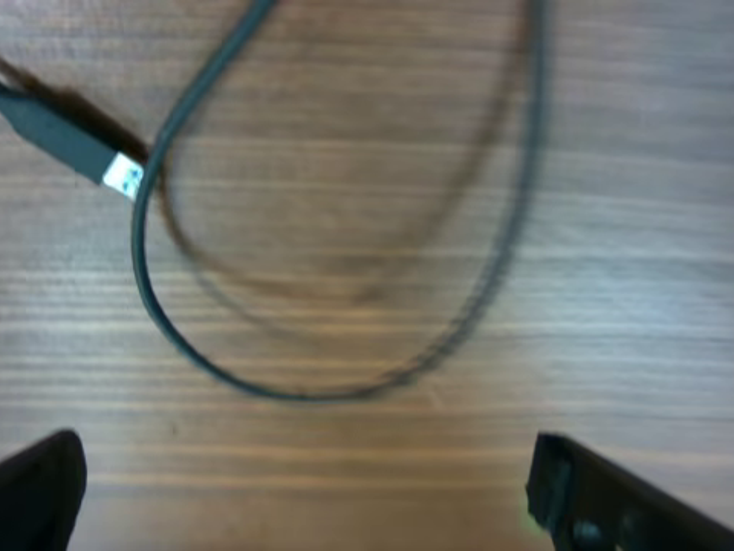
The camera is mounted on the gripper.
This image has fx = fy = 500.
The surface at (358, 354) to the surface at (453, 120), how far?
roughly 9.4 cm

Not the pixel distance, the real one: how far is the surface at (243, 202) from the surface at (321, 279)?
Close to 3.8 cm.

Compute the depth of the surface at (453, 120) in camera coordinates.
The surface at (453, 120) sits about 14.3 cm away.

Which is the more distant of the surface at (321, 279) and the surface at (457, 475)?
That's the surface at (457, 475).

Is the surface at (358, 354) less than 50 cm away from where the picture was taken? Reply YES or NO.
YES

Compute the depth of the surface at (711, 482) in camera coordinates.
Roughly 26.4 cm.

